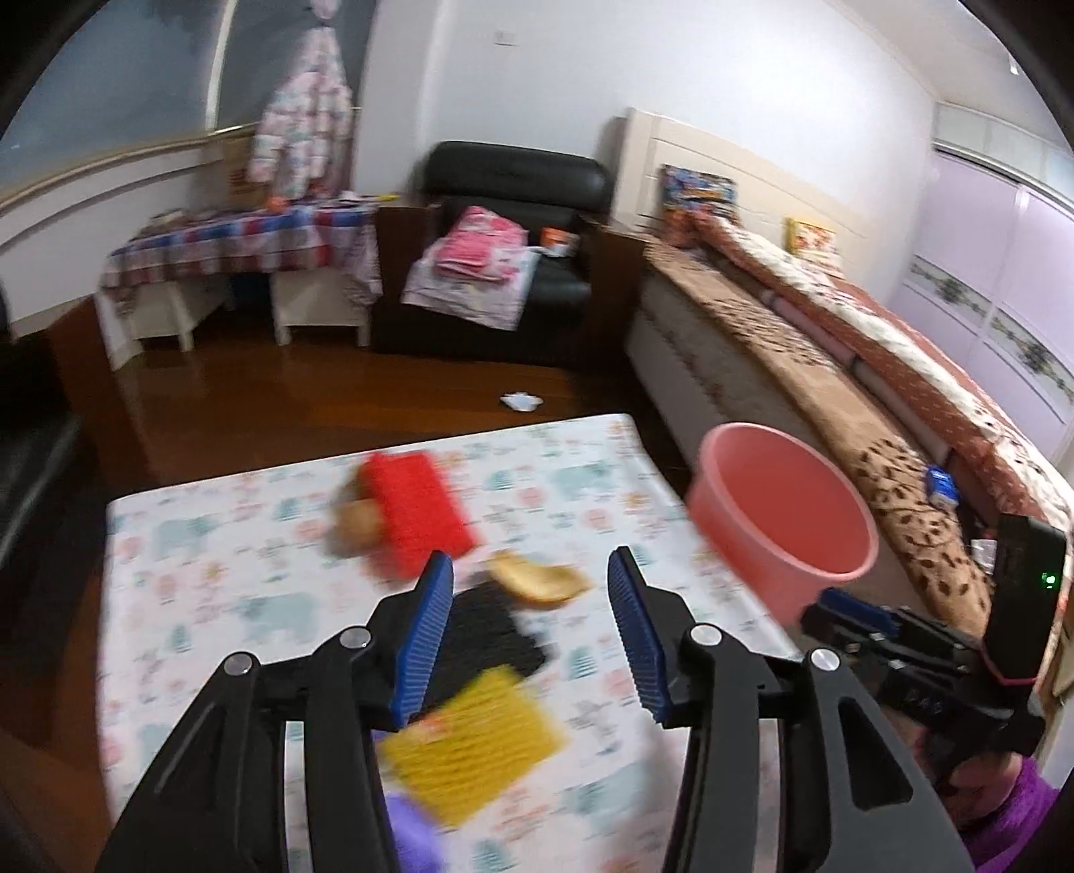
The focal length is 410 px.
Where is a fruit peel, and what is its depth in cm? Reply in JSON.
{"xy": [540, 577], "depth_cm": 28.1}
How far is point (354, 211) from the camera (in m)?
1.093
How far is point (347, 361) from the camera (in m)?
1.369
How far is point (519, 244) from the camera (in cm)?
136.5
